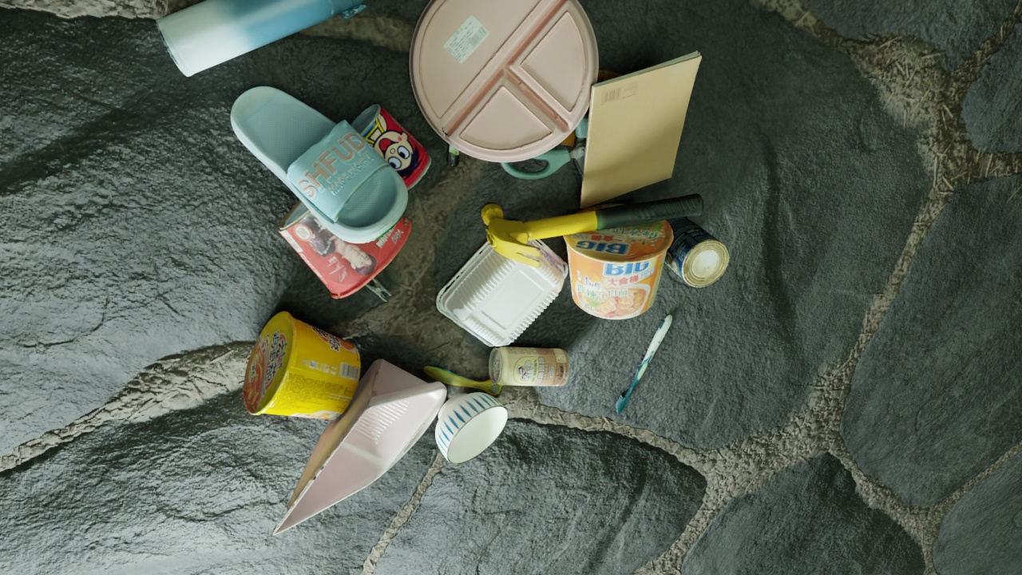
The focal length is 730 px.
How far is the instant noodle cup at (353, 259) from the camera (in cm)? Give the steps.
Edges: (278, 231), (411, 231)
Real size ~ 16.3 cm
Size in the image = 411 - 278 = 133 px
Distance = focal length * real size / size in the image = 730 * 16.3 / 133 = 89.5 cm
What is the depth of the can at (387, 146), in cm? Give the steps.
Edges: (364, 110), (423, 176)
Real size ~ 11.0 cm
Size in the image = sqrt((423 - 364)**2 + (176 - 110)**2) = 89 px
Distance = focal length * real size / size in the image = 730 * 11.0 / 89 = 90.2 cm
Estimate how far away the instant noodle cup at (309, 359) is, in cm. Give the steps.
Edges: (246, 365), (361, 365)
Real size ~ 15.3 cm
Size in the image = 361 - 246 = 115 px
Distance = focal length * real size / size in the image = 730 * 15.3 / 115 = 97.1 cm
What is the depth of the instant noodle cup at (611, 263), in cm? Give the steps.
Edges: (563, 237), (673, 236)
Real size ~ 15.5 cm
Size in the image = sqrt((673 - 563)**2 + (237 - 236)**2) = 110 px
Distance = focal length * real size / size in the image = 730 * 15.5 / 110 = 102.9 cm
